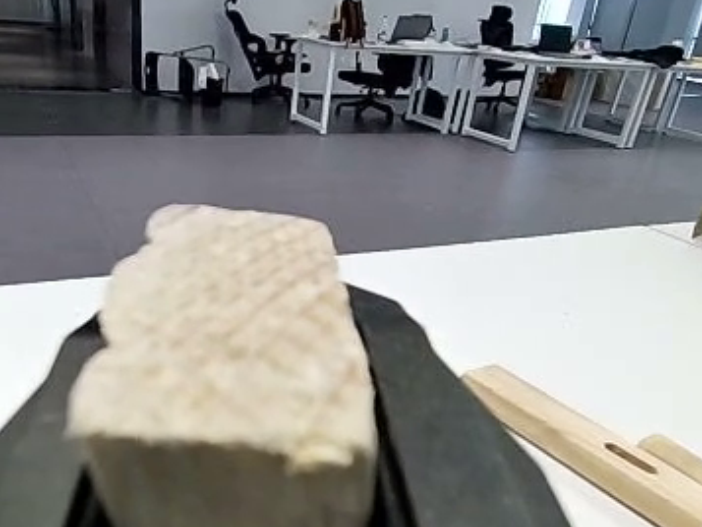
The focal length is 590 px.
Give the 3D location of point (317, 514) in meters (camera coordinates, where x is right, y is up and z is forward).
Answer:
(-0.003, -0.025, 0.057)

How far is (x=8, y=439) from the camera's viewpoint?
5.7 centimetres

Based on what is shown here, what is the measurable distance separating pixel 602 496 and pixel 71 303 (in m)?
0.37

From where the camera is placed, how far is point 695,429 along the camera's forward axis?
16.54 inches

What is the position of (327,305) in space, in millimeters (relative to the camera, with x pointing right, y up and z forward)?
(-3, -5, 67)

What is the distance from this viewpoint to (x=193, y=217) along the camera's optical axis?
0.08 m

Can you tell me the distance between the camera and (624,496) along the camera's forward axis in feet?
1.11

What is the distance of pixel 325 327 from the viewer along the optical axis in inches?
2.53

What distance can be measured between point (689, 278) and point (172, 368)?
73.9cm

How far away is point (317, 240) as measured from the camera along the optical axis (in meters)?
0.08

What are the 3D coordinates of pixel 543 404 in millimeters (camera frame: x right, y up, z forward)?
(123, -91, 395)

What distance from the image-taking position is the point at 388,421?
0.06 metres

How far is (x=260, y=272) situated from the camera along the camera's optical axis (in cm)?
7.0

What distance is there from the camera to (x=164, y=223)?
7.8 cm
